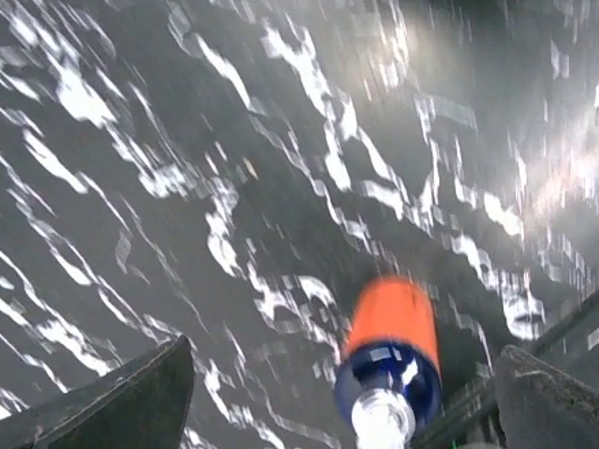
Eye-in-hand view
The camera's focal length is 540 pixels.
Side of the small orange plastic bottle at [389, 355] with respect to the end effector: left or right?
From what I can see, right.
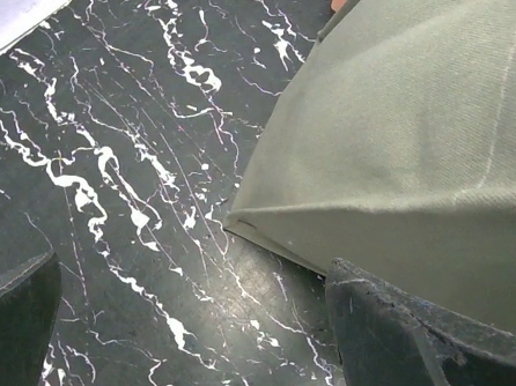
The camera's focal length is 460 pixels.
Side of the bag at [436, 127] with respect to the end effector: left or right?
From what I can see, right.
